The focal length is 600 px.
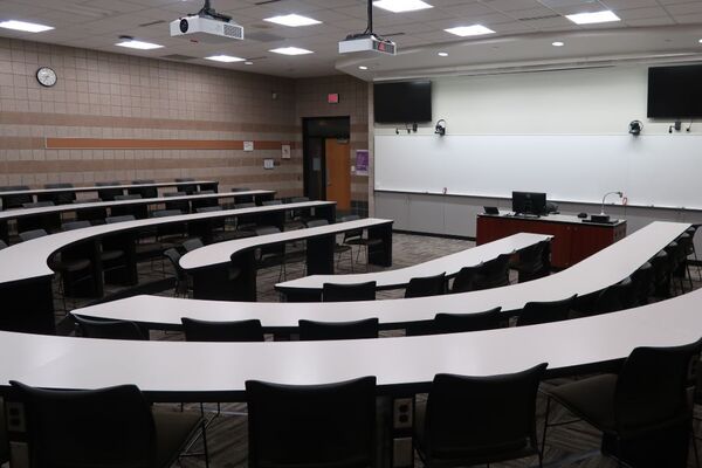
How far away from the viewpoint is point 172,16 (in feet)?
25.0

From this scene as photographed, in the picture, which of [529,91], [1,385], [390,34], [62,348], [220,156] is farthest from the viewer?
[220,156]

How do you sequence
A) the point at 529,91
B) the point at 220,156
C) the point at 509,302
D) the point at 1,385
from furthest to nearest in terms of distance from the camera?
the point at 220,156 > the point at 529,91 > the point at 509,302 > the point at 1,385

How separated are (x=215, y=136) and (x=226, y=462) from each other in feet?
33.6

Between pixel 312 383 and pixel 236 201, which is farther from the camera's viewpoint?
pixel 236 201

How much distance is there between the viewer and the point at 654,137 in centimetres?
892

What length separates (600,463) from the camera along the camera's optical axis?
3.25 m

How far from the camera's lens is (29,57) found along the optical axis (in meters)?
9.50

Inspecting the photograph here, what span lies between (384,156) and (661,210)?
17.1 ft

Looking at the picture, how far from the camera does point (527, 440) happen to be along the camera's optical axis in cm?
245

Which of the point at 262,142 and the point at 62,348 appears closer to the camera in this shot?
the point at 62,348

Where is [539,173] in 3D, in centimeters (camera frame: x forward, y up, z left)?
(1014, 102, -318)

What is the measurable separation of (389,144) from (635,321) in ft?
30.3

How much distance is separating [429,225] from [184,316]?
8.52m

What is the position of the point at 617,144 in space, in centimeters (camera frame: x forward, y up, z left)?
(928, 138, -411)

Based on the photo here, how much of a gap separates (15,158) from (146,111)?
257 centimetres

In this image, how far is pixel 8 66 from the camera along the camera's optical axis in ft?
30.5

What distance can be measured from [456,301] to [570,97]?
7.08 m

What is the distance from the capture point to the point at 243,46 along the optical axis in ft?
32.3

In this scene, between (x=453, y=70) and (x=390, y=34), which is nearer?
(x=390, y=34)

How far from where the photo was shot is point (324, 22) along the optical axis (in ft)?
26.0

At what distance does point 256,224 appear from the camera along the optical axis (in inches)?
378

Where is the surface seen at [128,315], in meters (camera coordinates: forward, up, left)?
(3.50, -0.47, 1.30)
